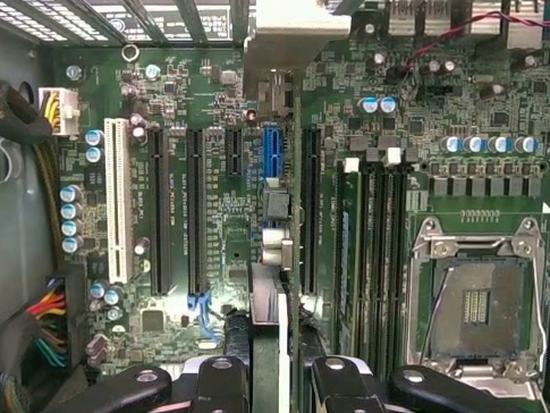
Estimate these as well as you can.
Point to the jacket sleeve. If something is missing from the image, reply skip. skip
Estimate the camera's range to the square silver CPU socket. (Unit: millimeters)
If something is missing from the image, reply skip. about 260 mm
